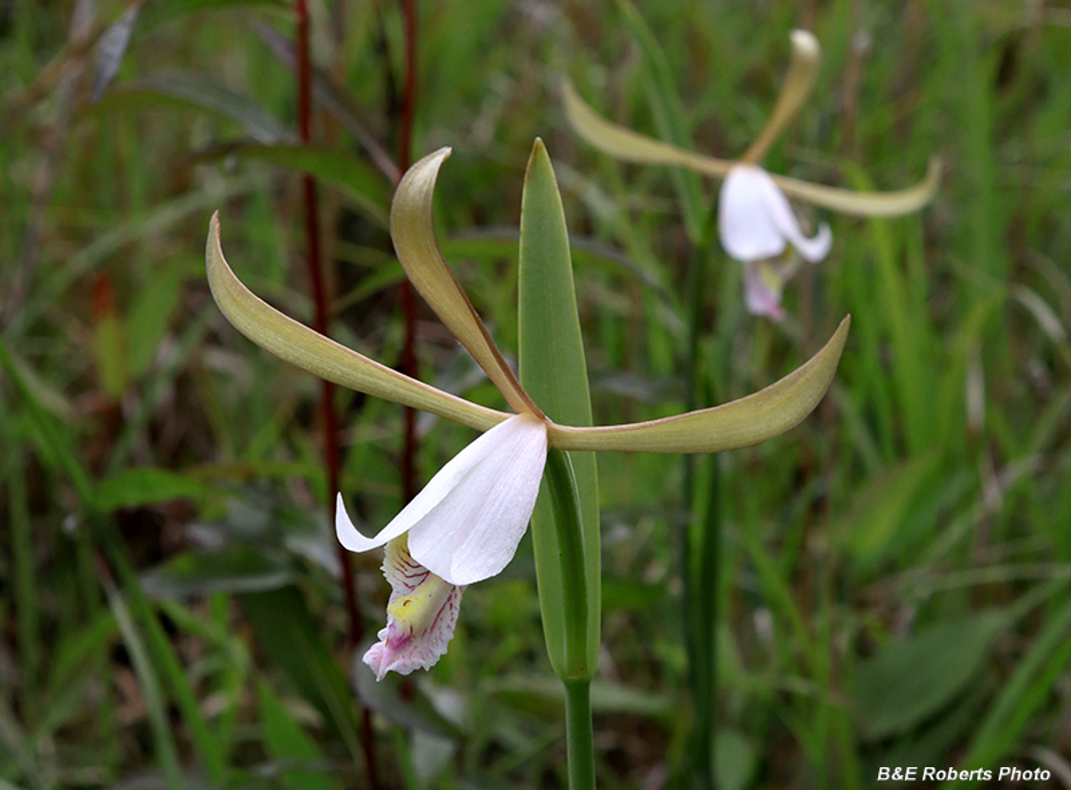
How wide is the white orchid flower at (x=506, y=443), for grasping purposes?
approx. 7.1 cm
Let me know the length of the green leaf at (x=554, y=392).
approx. 6.8 cm
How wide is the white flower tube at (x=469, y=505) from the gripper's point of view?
approx. 1.4 cm
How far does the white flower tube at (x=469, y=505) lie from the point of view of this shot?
approx. 17.7 cm
